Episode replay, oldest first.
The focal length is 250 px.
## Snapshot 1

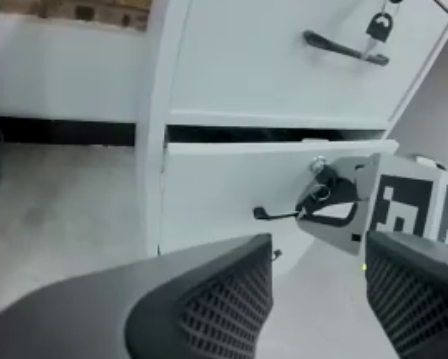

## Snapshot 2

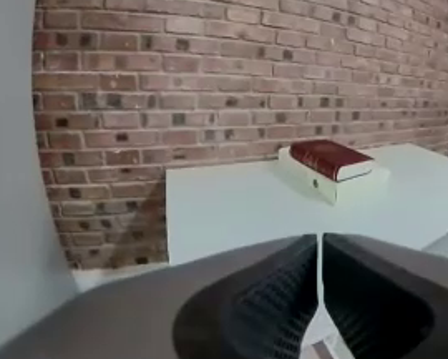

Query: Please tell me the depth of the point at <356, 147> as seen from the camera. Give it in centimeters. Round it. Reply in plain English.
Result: From the lens, the point at <356, 147> is about 103 cm away.
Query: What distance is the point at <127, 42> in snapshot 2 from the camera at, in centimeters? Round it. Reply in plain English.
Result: Seen from the camera, the point at <127, 42> in snapshot 2 lies at a depth of 70 cm.
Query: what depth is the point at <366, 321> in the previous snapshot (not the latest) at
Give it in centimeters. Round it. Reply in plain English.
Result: The camera sees the point at <366, 321> in the previous snapshot (not the latest) at a depth of 56 cm.
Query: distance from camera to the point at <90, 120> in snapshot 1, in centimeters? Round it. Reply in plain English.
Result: The point at <90, 120> in snapshot 1 lies at roughly 73 cm from the camera.
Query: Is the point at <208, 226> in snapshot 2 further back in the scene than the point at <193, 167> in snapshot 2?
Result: no
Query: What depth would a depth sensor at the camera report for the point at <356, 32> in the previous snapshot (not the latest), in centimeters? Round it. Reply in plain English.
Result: From where the picture was taken, the point at <356, 32> in the previous snapshot (not the latest) is about 18 cm away.
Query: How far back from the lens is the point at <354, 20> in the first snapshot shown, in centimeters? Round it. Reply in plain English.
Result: The distance between the lens and the point at <354, 20> in the first snapshot shown is 17 cm.
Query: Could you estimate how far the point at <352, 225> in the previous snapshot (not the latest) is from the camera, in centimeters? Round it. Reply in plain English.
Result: The estimated depth of the point at <352, 225> in the previous snapshot (not the latest) from the camera is 22 cm.
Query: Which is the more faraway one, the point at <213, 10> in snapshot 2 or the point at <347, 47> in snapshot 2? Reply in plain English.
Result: Of the point at <213, 10> in snapshot 2 and the point at <347, 47> in snapshot 2, the one sitting further away is the point at <347, 47> in snapshot 2.
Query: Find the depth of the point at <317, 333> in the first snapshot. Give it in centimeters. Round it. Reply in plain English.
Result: Looking through the camera, the point at <317, 333> in the first snapshot is about 54 cm away.
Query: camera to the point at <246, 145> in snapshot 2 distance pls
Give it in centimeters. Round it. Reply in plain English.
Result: The picture puts the point at <246, 145> in snapshot 2 at a depth of 91 cm.
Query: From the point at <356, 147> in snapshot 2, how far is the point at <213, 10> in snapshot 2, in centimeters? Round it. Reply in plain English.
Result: The distance from the point at <356, 147> in snapshot 2 to the point at <213, 10> in snapshot 2 is 84 cm.
